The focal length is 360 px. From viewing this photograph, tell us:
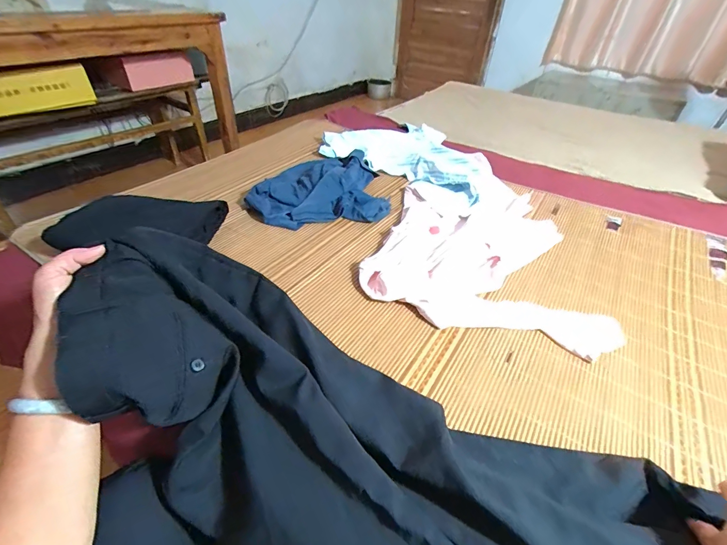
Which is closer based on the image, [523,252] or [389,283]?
[389,283]

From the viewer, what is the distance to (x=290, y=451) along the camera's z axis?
15.67 inches

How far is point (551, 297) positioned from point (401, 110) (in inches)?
45.79

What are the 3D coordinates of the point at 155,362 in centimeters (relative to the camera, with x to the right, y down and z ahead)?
(-20.6, 8.9, 35.3)

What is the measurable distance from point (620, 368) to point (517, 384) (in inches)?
7.44

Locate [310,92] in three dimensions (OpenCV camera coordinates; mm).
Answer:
(-365, -1245, 2462)

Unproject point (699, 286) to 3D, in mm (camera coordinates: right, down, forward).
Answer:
(719, 30, 763)

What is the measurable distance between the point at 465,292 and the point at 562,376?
211mm

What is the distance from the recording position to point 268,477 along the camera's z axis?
389 mm

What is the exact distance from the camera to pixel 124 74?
1.268m

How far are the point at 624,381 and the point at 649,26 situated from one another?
2.357m

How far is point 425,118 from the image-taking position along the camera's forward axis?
157.5 cm

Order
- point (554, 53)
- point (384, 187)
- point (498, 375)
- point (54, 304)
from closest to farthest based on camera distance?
point (54, 304) < point (498, 375) < point (384, 187) < point (554, 53)

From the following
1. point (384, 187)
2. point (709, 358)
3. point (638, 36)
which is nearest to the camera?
point (709, 358)

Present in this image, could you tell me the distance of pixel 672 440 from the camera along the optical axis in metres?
0.503

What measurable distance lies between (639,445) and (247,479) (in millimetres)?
522

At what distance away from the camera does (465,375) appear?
0.556 metres

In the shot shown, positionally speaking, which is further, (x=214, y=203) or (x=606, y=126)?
(x=606, y=126)

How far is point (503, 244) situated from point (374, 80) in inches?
87.34

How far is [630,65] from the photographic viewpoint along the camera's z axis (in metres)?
2.108

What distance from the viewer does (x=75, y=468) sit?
33.7cm

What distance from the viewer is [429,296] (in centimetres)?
66.1
